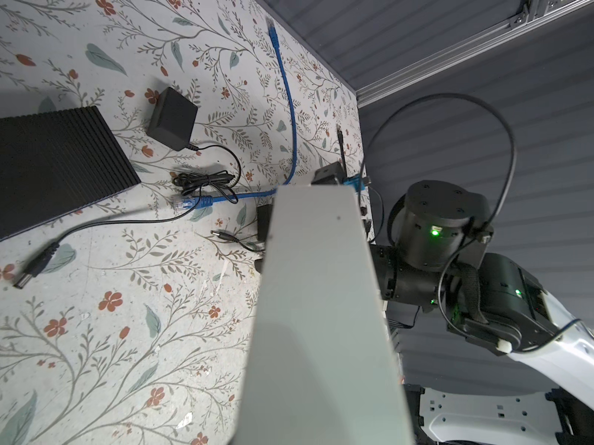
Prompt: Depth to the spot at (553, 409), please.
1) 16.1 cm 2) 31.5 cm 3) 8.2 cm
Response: 2) 31.5 cm

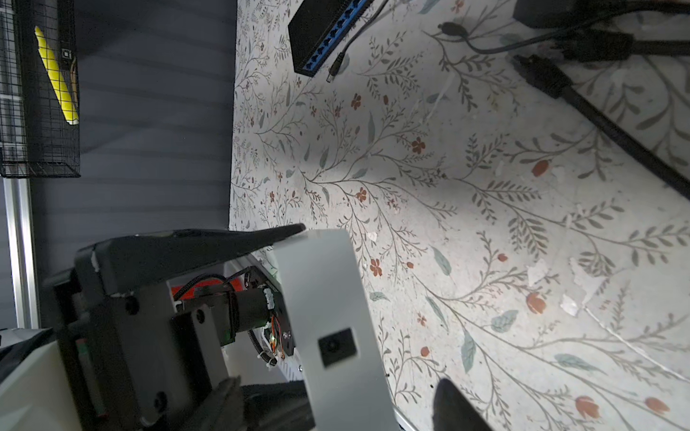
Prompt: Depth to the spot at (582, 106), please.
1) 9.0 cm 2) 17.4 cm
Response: 2) 17.4 cm

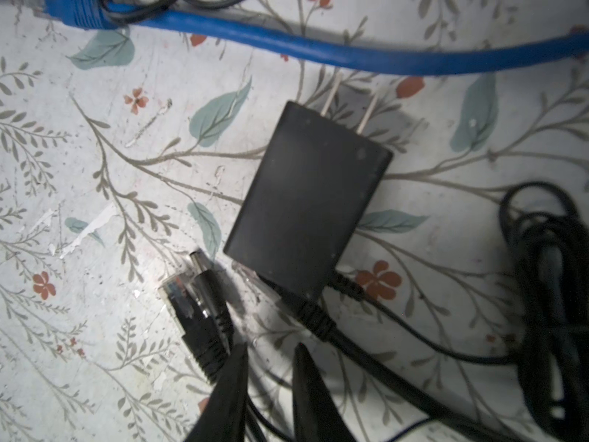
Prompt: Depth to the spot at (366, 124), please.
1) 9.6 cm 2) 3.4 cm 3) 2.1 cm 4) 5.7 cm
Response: 1) 9.6 cm

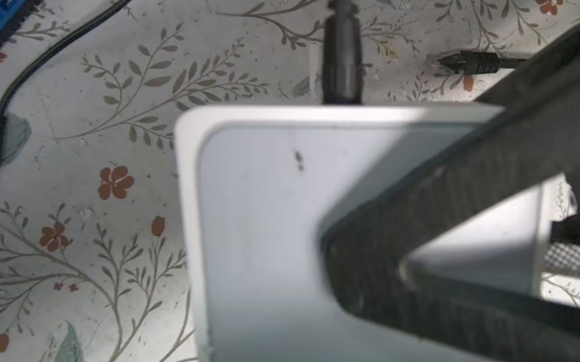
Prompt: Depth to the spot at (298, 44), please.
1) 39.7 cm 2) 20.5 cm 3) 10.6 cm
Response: 2) 20.5 cm

